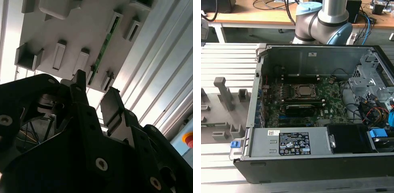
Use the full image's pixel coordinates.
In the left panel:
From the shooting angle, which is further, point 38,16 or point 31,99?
point 38,16

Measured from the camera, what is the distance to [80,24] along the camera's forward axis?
0.286m

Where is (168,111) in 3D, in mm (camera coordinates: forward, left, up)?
(402, -176, -36)

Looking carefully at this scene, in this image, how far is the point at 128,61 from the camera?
13.08 inches

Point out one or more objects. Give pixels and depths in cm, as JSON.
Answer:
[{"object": "narrow green strip", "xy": [101, 52], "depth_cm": 30.0}]

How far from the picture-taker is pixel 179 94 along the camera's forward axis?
375mm

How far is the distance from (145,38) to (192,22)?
0.281 feet

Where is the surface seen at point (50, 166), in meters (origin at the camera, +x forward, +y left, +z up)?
(0.063, 0.019, -0.028)

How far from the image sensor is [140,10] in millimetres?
277

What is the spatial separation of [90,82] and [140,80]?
0.377 feet

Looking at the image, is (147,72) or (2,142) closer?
(2,142)

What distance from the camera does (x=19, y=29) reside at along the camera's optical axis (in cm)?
29.4

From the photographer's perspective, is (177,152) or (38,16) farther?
(38,16)

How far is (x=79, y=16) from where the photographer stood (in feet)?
0.914

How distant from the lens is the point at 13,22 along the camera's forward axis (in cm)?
28.7

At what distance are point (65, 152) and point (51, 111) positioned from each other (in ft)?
0.162

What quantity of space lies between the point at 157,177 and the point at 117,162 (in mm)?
18

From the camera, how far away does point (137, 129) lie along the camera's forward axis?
10.3cm
